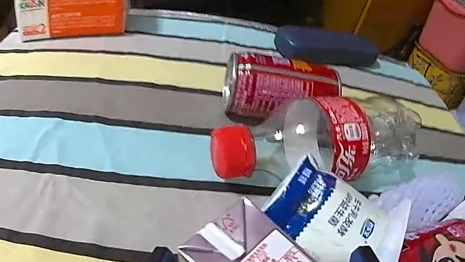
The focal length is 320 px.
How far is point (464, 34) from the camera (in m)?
0.725
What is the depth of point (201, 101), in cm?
25.1
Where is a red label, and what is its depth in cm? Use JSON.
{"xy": [349, 125], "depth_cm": 18.1}
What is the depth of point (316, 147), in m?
0.178
